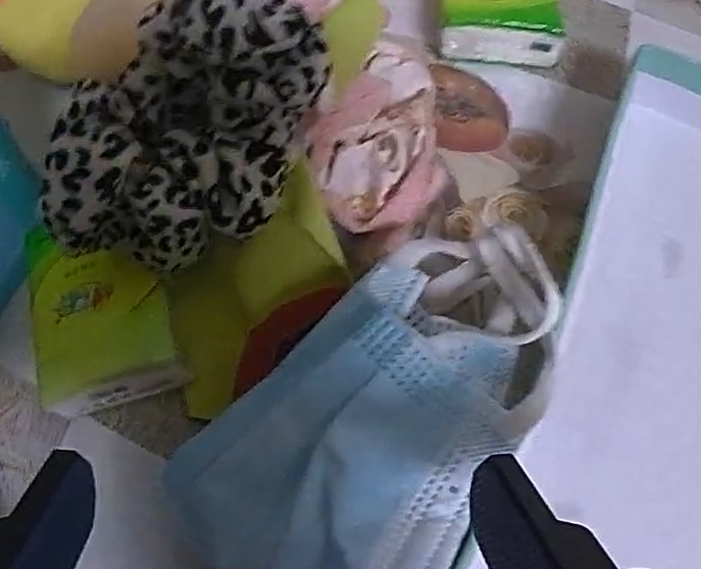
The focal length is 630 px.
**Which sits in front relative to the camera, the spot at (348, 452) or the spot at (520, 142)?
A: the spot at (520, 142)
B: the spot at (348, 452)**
B

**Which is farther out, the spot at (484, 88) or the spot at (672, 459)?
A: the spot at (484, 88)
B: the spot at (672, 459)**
A

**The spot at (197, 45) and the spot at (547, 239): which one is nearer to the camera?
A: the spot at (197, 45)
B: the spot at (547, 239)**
A

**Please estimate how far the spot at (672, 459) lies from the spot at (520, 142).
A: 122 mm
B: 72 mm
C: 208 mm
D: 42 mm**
A

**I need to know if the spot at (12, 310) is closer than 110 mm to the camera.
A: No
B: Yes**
A

